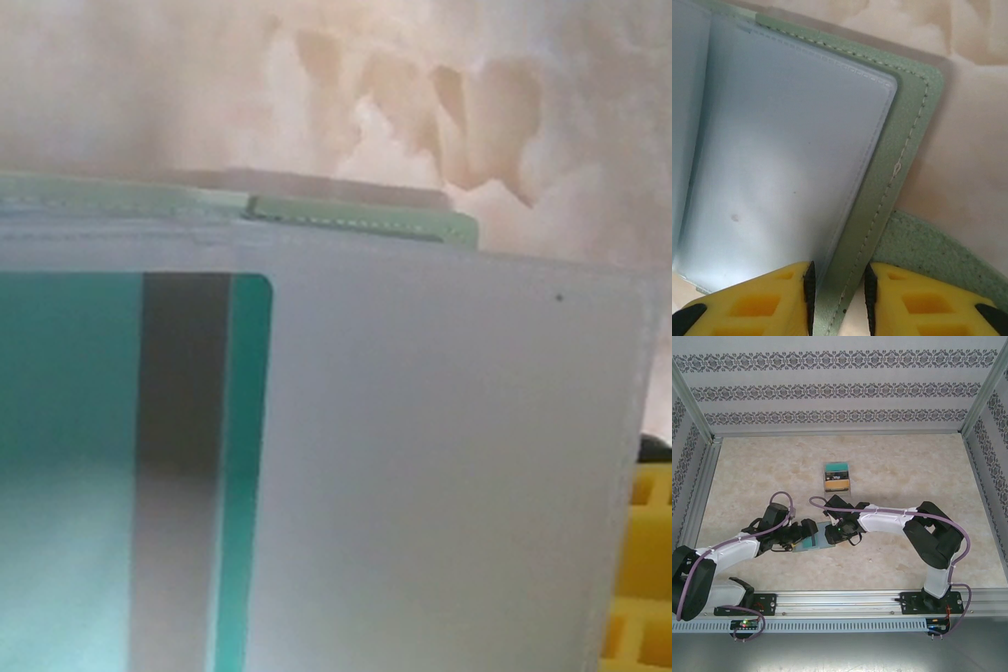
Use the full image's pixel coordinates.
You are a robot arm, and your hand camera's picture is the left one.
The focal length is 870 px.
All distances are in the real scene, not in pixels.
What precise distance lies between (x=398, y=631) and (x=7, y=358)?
0.185ft

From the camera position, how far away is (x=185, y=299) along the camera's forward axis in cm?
10.9

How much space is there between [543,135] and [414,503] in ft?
0.391

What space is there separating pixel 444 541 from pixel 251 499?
0.034 metres

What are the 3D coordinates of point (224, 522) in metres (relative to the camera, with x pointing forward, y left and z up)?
(0.120, 0.016, -0.026)

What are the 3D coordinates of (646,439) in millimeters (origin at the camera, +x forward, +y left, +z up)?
(195, -65, -23)

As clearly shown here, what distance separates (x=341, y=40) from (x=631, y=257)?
127 millimetres

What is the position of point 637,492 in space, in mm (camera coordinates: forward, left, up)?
(173, -57, -30)

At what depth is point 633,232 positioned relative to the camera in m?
0.241

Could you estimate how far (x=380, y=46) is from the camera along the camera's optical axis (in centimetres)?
15.1

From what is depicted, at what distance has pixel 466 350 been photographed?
9.4cm

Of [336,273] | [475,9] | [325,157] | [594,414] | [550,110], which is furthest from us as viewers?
[550,110]

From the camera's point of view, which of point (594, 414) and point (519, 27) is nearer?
point (594, 414)

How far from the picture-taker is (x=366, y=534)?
0.107 metres

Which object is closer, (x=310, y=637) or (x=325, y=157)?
(x=310, y=637)

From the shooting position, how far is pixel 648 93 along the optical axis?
0.234m

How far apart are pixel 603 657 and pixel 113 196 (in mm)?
98

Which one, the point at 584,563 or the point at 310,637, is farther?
the point at 310,637

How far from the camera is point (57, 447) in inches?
3.86

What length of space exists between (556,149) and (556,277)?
123mm

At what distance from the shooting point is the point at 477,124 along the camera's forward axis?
17.7 centimetres

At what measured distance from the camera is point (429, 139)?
166mm

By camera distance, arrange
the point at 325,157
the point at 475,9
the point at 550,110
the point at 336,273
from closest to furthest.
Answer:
the point at 336,273 < the point at 325,157 < the point at 475,9 < the point at 550,110
